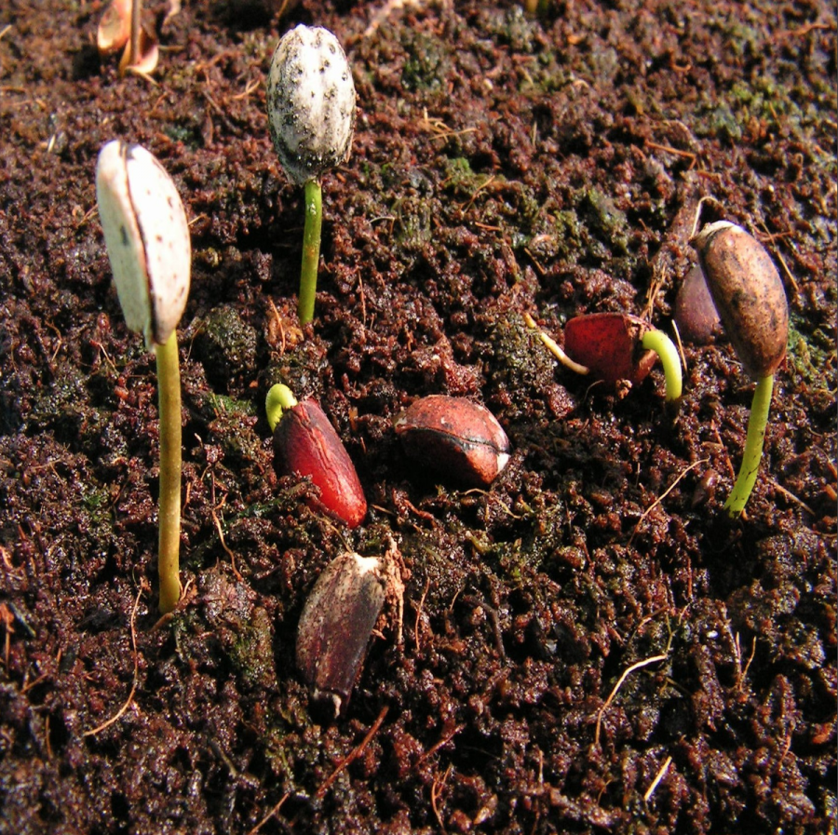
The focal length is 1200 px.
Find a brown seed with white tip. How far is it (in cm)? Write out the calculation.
Location: (746, 295)
Endpoints: (718, 222), (774, 371)
Size in pixels = sqrt((774 - 718)^2 + (371 - 222)^2) = 159 px
Physical size: about 1.2 cm
Distance from the camera = focal length * physical size / size in pixels = 1200 * 1.2 / 159 = 9.1 cm
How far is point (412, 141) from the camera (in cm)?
12.4
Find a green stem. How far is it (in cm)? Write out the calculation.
Location: (168, 472)
Endpoints: (168, 609), (171, 335)
Size in pixels = sqrt((171 - 168)^2 + (609 - 335)^2) = 274 px
Physical size: about 2.1 cm
Distance from the camera = focal length * physical size / size in pixels = 1200 * 2.1 / 274 = 9.2 cm
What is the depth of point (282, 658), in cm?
9.5
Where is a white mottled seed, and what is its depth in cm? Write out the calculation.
Location: (144, 238)
Endpoints: (120, 140), (163, 343)
Size in pixels = sqrt((163 - 120)^2 + (343 - 140)^2) = 208 px
Physical size: about 1.4 cm
Distance from the camera = focal length * physical size / size in pixels = 1200 * 1.4 / 208 = 8.1 cm
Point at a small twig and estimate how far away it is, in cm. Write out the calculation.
Location: (134, 680)
Endpoints: (95, 734), (141, 585)
Size in pixels = sqrt((141 - 95)^2 + (734 - 585)^2) = 156 px
Physical size: about 1.2 cm
Distance from the camera = focal length * physical size / size in pixels = 1200 * 1.2 / 156 = 9.2 cm
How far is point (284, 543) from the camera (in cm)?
10.0
